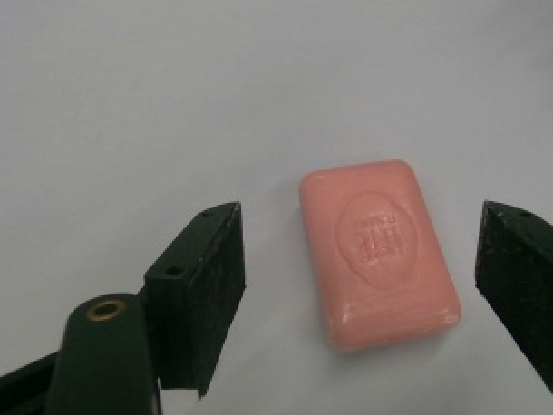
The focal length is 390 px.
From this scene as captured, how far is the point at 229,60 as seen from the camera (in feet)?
0.79

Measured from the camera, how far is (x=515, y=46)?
0.23 m

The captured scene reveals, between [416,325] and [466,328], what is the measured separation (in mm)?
31

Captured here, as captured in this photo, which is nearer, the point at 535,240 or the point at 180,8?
the point at 535,240

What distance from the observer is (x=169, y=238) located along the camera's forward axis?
191mm

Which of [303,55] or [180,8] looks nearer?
[303,55]

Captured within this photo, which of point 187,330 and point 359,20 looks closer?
point 187,330

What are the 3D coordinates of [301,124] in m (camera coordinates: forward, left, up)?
(0.215, -0.014, 0.046)

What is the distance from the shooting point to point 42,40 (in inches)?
10.18

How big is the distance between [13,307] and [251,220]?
0.11m

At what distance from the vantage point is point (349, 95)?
0.22m

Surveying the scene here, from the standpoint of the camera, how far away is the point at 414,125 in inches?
8.20

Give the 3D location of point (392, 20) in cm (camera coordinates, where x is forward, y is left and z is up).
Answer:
(24.7, -7.5, 12.1)

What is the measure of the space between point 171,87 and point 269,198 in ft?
0.31

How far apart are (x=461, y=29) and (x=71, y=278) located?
26.1cm

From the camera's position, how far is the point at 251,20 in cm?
25.5

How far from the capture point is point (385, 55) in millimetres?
234

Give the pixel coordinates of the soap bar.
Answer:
(378, 252)
